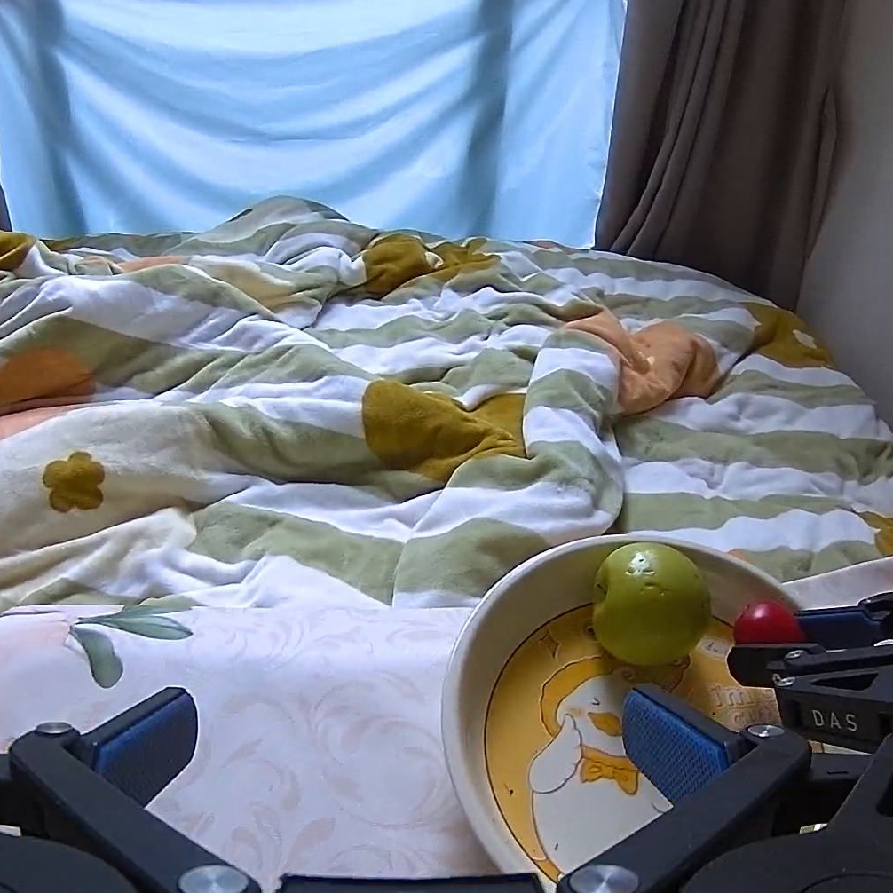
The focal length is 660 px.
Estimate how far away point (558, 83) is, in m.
1.092
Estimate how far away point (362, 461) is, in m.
0.643
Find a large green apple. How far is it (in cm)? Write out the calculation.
Position in the image: (648, 593)
Edge pixels: (652, 543), (652, 665)
Apparent size = 665 − 543 = 122 px
Physical size ≈ 5.2 cm
Distance = focal length × physical size / apparent size = 660 × 5.2 / 122 = 28.1 cm
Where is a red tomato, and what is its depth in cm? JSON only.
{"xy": [766, 620], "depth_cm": 25.0}
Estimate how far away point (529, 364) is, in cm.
77.4
